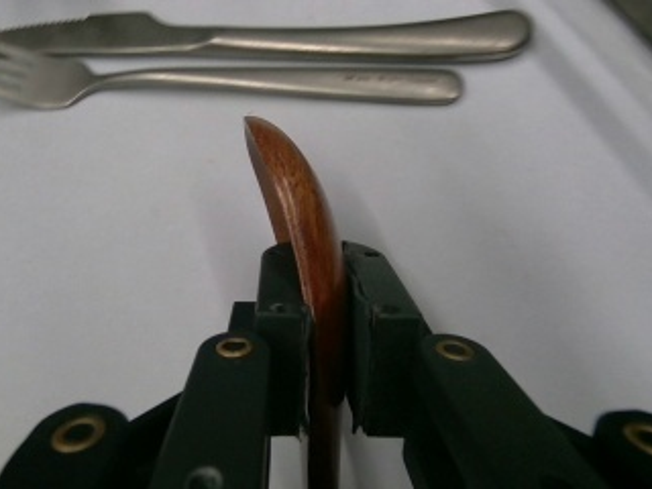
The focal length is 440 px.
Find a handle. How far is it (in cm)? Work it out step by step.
Position in the image: (490, 35)
Endpoints: (211, 54), (528, 33)
Span in pixels = sqrt((528 - 211)^2 + (54 - 33)^2) = 318 px
Actual span ≈ 10.6 cm
Distance from the camera = focal length * actual span / span in pixels = 440 * 10.6 / 318 = 14.7 cm
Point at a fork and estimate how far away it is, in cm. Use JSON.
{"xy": [41, 82], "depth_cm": 16.4}
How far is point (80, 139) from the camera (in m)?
0.156
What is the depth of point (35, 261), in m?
0.140
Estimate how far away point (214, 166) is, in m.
0.144
